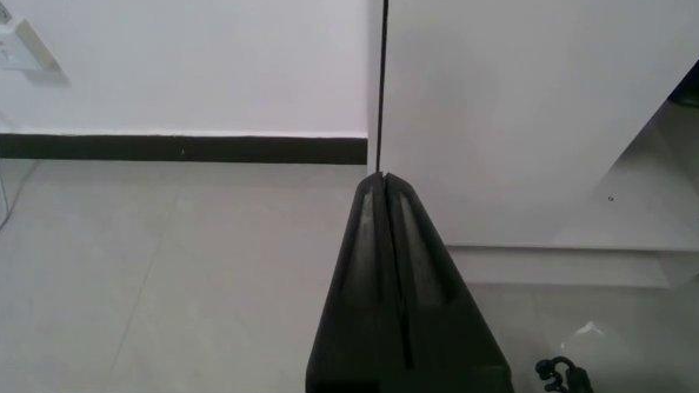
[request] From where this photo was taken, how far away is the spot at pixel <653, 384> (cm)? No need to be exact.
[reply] 47cm
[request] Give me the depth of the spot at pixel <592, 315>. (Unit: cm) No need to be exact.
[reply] 52cm
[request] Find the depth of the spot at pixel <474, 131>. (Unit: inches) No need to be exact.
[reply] 13in
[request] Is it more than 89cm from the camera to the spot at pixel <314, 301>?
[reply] No
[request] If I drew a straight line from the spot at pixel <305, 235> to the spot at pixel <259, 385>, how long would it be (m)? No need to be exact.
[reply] 0.22m
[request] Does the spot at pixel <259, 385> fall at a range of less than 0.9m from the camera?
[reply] Yes
